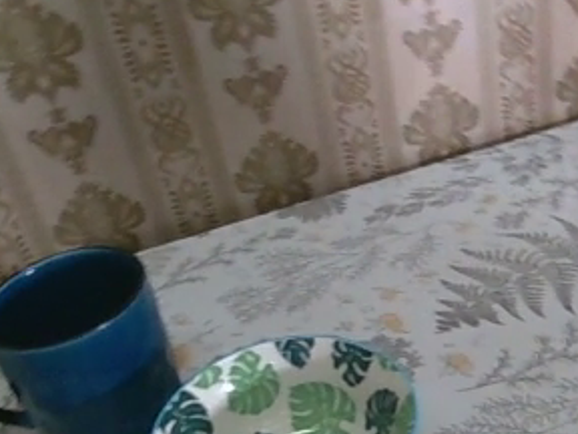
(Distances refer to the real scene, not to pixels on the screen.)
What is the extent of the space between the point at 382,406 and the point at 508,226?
0.742ft

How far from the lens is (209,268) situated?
0.575 metres

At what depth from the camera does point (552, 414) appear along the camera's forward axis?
0.385 metres

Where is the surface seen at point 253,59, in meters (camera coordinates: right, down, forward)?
(-0.024, -0.113, 0.590)

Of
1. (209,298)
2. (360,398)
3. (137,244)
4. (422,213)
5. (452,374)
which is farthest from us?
(137,244)

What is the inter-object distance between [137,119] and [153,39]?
0.192ft

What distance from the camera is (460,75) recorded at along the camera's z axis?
24.99 inches

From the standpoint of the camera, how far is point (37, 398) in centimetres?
40.0

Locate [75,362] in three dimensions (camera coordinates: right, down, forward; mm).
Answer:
(-102, 71, 383)

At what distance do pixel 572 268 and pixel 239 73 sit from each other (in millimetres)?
276

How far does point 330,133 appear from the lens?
2.064 feet

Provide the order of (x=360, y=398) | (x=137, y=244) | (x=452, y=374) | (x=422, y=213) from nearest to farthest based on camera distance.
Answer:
(x=360, y=398) < (x=452, y=374) < (x=422, y=213) < (x=137, y=244)

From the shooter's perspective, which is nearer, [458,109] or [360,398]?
[360,398]

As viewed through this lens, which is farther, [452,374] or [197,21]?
[197,21]

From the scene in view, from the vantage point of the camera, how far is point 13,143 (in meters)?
0.575

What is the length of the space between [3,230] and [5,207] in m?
0.018

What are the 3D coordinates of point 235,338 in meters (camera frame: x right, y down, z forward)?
(-0.033, 0.078, 0.497)

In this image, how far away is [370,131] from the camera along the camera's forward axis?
2.090 feet

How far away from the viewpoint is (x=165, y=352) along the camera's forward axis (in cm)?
43.0

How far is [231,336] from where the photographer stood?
49.9 cm

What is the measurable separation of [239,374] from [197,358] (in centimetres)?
9.7

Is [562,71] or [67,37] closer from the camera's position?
[67,37]

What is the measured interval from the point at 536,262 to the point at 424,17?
0.217 meters
